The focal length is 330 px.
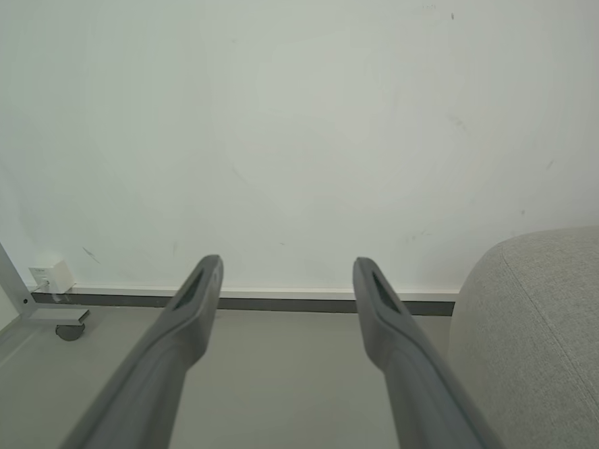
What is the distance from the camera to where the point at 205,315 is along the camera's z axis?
0.284 feet

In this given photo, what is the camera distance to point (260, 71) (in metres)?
0.598

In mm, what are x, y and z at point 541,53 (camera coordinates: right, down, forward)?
(369, -262, 512)

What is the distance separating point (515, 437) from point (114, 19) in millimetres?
832

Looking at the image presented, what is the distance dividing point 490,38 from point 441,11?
0.086 m

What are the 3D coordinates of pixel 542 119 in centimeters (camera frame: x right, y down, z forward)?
(40.0, -17.3, 55.1)

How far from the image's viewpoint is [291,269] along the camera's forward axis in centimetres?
77.8

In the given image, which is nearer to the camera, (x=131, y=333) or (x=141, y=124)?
(x=141, y=124)

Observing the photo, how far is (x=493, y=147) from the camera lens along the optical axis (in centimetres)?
58.4

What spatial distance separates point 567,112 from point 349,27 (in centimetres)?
38.0

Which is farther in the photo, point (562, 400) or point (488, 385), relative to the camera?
point (488, 385)

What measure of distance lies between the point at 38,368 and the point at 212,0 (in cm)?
88.7

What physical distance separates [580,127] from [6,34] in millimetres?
1077

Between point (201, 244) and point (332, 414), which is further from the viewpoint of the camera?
point (201, 244)

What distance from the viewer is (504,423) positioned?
0.294 meters

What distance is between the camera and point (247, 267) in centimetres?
79.9

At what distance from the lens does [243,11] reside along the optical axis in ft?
1.838

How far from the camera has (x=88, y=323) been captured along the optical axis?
0.878m

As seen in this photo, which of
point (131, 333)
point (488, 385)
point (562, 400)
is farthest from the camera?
point (131, 333)

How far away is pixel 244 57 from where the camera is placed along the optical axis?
592 mm

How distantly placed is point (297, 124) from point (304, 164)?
0.249 feet

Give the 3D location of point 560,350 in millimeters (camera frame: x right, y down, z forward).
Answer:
(221, 107, 270)

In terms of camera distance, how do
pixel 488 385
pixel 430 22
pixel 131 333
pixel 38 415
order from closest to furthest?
pixel 488 385 < pixel 430 22 < pixel 38 415 < pixel 131 333
